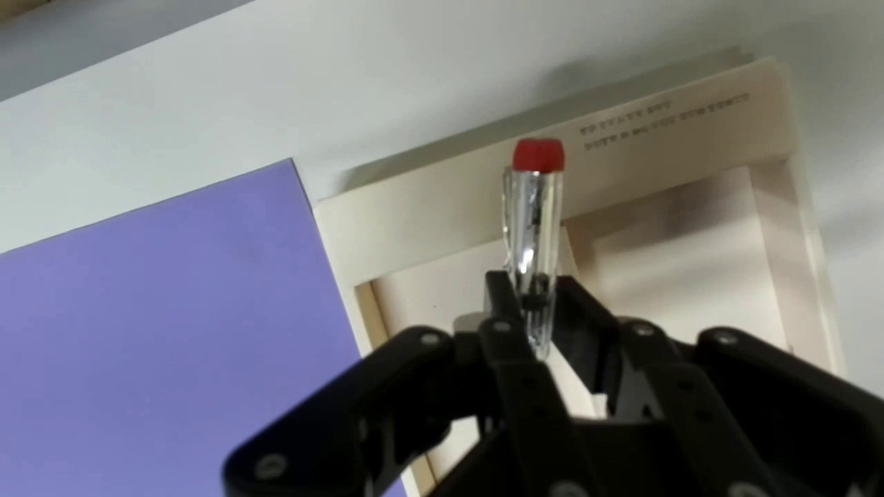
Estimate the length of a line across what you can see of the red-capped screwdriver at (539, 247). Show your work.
True size ≈ 1.6 cm
Opposite edges: (506, 246), (558, 249)
Apparent size = √((558 - 506)² + (249 - 246)²) = 52 px
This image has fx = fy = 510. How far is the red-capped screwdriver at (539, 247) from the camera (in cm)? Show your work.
Depth = focal length · true size / apparent size = 510 · 1.6 / 52 = 15.7 cm
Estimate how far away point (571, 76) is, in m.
0.21
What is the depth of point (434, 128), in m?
0.22
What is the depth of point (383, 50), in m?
0.21
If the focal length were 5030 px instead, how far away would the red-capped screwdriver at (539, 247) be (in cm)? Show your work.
Depth = focal length · true size / apparent size = 5030 · 1.6 / 52 = 154.8 cm
